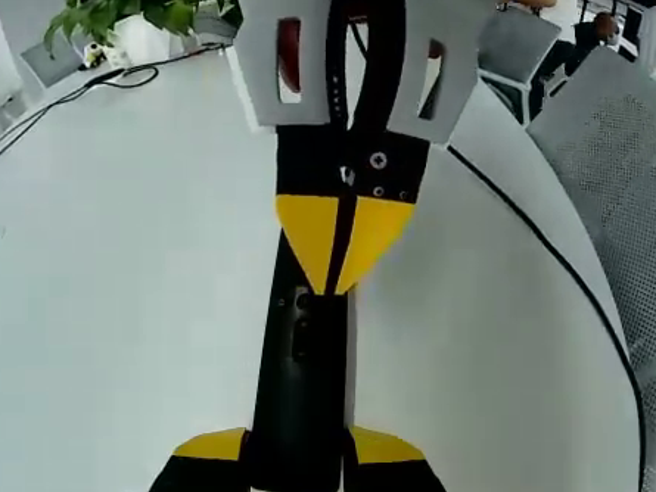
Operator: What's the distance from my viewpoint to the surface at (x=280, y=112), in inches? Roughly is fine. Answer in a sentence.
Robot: The surface at (x=280, y=112) lies at roughly 3 inches from the camera.
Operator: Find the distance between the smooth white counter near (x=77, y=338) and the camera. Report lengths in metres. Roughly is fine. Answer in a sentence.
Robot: The smooth white counter near (x=77, y=338) lies at roughly 0.14 metres from the camera.
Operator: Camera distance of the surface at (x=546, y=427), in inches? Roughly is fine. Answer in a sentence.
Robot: From the viewpoint of this photo, the surface at (x=546, y=427) is 4 inches away.
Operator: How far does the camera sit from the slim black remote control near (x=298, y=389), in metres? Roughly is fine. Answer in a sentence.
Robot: Seen from the camera, the slim black remote control near (x=298, y=389) lies at a depth of 0.12 metres.
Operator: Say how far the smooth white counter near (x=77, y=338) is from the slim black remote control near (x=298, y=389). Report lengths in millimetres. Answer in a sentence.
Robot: The straight-line distance between the smooth white counter near (x=77, y=338) and the slim black remote control near (x=298, y=389) is 145 millimetres.
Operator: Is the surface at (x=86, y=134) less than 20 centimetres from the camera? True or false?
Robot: false
